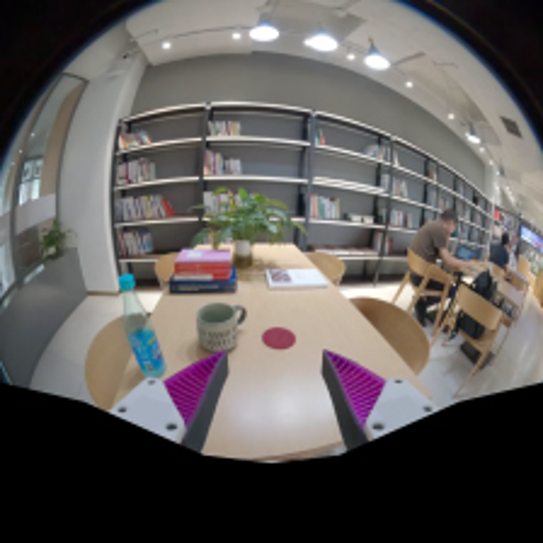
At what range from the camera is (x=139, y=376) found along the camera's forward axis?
1.163 feet

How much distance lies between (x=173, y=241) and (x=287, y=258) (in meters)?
1.703

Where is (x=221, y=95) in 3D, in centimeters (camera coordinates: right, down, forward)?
(-58.5, -201.8, 174.0)

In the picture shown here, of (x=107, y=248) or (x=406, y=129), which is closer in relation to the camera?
(x=107, y=248)

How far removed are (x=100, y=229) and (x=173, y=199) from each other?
93.9 centimetres

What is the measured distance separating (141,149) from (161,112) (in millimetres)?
446

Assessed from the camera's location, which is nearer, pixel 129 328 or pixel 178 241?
pixel 129 328

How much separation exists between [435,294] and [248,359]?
1811mm

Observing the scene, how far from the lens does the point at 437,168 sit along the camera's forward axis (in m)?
2.222

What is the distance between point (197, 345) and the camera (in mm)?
487

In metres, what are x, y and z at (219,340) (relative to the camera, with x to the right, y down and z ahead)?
(-0.120, 0.157, 0.450)

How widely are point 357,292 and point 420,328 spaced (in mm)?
1997

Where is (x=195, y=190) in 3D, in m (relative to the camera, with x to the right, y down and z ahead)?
(-0.857, -0.892, 2.120)

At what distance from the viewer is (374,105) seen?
6.458 feet

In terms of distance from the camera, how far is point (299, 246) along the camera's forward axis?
2426 millimetres

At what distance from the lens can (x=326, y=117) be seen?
182.3 centimetres

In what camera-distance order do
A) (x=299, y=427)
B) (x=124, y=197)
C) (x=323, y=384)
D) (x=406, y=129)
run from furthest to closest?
(x=406, y=129) → (x=124, y=197) → (x=323, y=384) → (x=299, y=427)

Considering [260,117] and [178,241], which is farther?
[178,241]

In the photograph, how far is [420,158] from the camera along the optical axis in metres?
2.298

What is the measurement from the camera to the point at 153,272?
7.952 feet

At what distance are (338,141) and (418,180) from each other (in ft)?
4.775

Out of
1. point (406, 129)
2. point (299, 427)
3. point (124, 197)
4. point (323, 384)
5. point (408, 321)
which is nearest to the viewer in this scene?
point (299, 427)

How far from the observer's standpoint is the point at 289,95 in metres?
1.854
